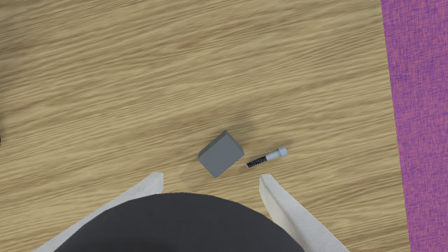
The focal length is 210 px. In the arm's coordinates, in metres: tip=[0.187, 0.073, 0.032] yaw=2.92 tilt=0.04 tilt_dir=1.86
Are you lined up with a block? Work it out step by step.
Block: at (221, 154)
Going straight down, the gripper lands at: (215, 153)
Gap right in the image ≈ 0.006 m
Gap up in the image ≈ -0.001 m
Image right, in the arm's axes = (cos(yaw), sin(yaw)) = (cos(2.92), sin(2.92)) = (-0.976, 0.220)
Image up, in the arm's axes = (-sin(yaw), cos(yaw)) = (-0.220, -0.976)
Move = gap right * image right + gap up * image up = 0.006 * (-0.976, 0.220) + (-0.001) * (-0.220, -0.976) = (-0.006, 0.002) m
Target = tip + move = (0.187, 0.073) + (-0.006, 0.002) = (0.181, 0.075) m
Length of the move = sqrt((-0.006)^2 + 0.002^2) = 0.006 m
Lined up (within 0.02 m)? 0.006 < 0.02, so yes
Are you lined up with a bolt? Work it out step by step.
Bolt: at (269, 157)
Going straight down, the gripper lands at: (215, 153)
Gap right in the image ≈ 0.061 m
Gap up in the image ≈ -0.009 m
Image right, in the arm's axes = (cos(yaw), sin(yaw)) = (cos(2.92), sin(2.92)) = (-0.976, 0.220)
Image up, in the arm's axes = (-sin(yaw), cos(yaw)) = (-0.220, -0.976)
Move = gap right * image right + gap up * image up = 0.061 * (-0.976, 0.220) + (-0.009) * (-0.220, -0.976) = (-0.058, 0.022) m
Target = tip + move = (0.187, 0.073) + (-0.058, 0.022) = (0.129, 0.095) m
Length of the move = sqrt((-0.058)^2 + 0.022^2) = 0.062 m
Lined up (within 0.02 m)? 0.062 >= 0.02, so no
